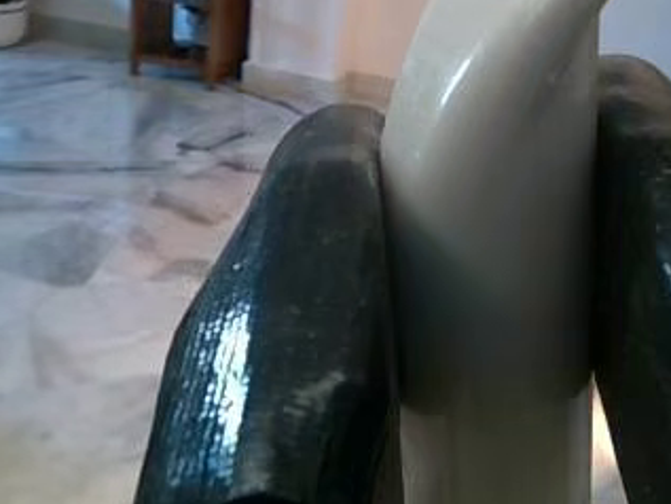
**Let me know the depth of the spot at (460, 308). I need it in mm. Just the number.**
75

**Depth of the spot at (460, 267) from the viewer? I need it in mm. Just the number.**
73

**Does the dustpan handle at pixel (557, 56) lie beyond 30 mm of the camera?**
yes

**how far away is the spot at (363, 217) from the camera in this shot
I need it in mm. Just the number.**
69

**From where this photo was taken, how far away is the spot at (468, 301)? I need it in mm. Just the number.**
75

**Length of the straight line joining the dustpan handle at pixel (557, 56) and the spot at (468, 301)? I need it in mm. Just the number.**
22

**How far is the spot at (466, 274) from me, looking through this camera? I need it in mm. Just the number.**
73

